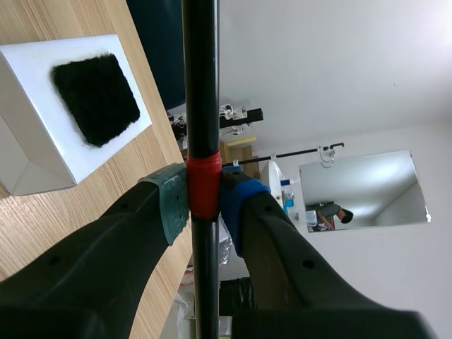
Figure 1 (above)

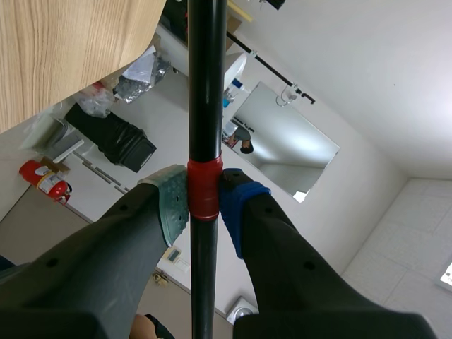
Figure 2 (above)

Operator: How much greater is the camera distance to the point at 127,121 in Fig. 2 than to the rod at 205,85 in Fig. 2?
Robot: My estimate is 2112 mm.
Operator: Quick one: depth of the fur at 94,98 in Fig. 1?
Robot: That's 266 mm.
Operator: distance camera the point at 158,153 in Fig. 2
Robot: That's 2234 mm.
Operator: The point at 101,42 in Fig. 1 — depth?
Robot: I'd say 290 mm.
